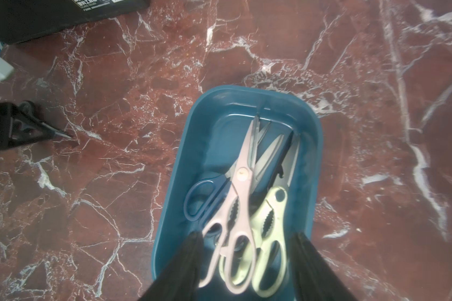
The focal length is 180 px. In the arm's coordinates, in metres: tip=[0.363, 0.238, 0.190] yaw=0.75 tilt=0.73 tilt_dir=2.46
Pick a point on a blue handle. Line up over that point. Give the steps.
Blue handle: pixel (220, 180)
Spot straight below the gripper: (259, 209)
Offset right in the image ≈ -0.054 m
Offset up in the image ≈ 0.034 m
Image right, in the arm's axes = (cos(yaw), sin(yaw)) = (cos(0.75), sin(0.75)) = (0.732, 0.682)
Image up, in the arm's axes = (-sin(yaw), cos(yaw)) = (-0.682, 0.732)
Move = offset right · image right + offset up · image up = -0.054 · (0.732, 0.682) + 0.034 · (-0.682, 0.732) = (-0.063, -0.012) m
New position = tip + move = (0.363, 0.238) + (-0.063, -0.012) = (0.300, 0.226) m
Distance to move = √((-0.063)² + (-0.012)²) = 0.064 m
Lined up before the move (within 0.02 m)? 0.064 ≥ 0.02, so no
